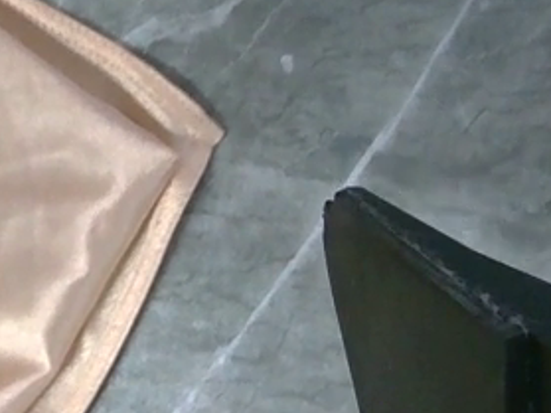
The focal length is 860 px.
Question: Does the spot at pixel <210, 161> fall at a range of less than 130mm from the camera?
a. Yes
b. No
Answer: b.

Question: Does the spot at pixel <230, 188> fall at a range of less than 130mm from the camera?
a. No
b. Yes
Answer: a.

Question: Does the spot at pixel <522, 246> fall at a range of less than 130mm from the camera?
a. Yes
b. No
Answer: b.

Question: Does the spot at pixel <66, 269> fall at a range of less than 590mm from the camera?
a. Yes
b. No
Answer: a.

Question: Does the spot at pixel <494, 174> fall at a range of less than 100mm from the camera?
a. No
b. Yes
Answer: a.

